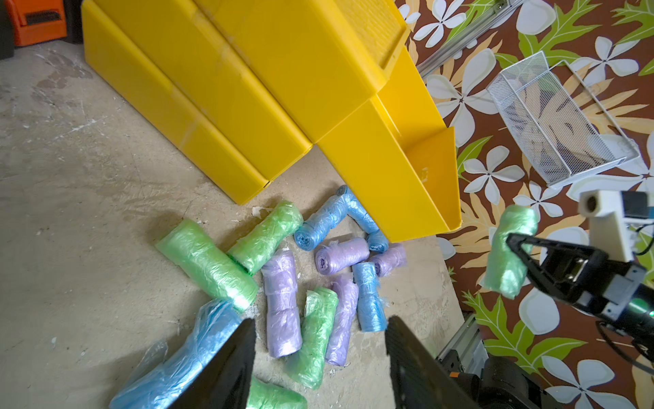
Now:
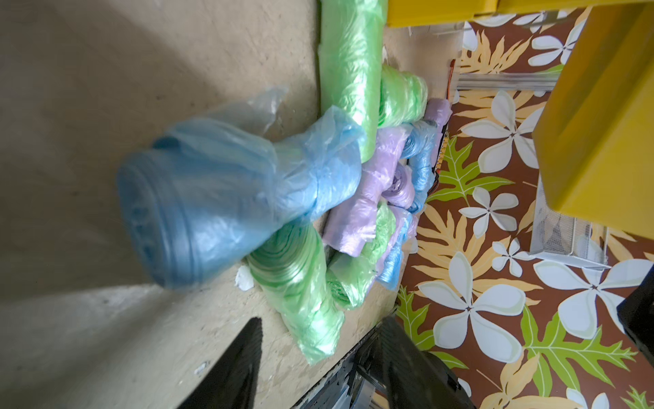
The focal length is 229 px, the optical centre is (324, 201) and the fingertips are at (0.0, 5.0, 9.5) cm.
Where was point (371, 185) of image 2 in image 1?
[278, 300]
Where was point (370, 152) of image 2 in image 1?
[253, 292]
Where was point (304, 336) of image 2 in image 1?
out of view
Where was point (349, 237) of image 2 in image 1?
[277, 346]
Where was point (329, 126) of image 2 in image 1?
[197, 325]
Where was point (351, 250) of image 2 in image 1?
[289, 349]
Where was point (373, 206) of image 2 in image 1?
[286, 312]
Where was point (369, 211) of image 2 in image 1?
[285, 318]
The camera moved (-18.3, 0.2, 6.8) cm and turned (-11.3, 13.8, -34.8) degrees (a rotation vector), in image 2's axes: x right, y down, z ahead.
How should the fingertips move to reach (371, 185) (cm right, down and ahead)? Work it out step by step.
In image 1: (278, 300)
Lens distortion: small
Corrected for the turn = (278, 300) rotated by (11.3, -13.8, 34.8) degrees = (184, 198)
Parallax in x = 184 - 371 = -187 px
Pixels from centre = 184 - 324 = -140 px
Depth = (focal length * move right - pixels from centre * move ahead) / parallax = (229 * (-18.3) - (-140) * 6.8) / (-187) = (-4190.7 - (-952)) / (-187) = -3238.7 / (-187) = 17.3 cm
Right of the camera = (x - centre x) * depth / focal length = (371 - 324) * 17.3 / 229 = 3.6 cm
Down from the camera = (y - centre y) * depth / focal length = (185 - 201) * 17.3 / 229 = -1.2 cm
Offset = (right, down, depth) - fingertips = (3.6, -1.2, 17.3) - (0.0, 5.0, 9.5) = (3.6, -6.2, 7.8) cm
Would closing now pinch that exact spot? no
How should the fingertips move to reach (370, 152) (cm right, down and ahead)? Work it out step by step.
In image 1: (253, 292)
Lens distortion: small
Corrected for the turn = (253, 292) rotated by (11.3, -13.8, 34.8) degrees = (162, 176)
Parallax in x = 162 - 370 = -208 px
Pixels from centre = 162 - 324 = -162 px
Depth = (focal length * move right - pixels from centre * move ahead) / parallax = (229 * (-18.3) - (-162) * 6.8) / (-208) = (-4190.7 - (-1101.6)) / (-208) = -3089.1 / (-208) = 14.9 cm
Right of the camera ≈ 2.9 cm
Down from the camera ≈ -3.0 cm
Offset = (right, down, depth) - fingertips = (2.9, -3.0, 14.9) - (0.0, 5.0, 9.5) = (2.9, -8.0, 5.4) cm
Would closing now pinch that exact spot? no
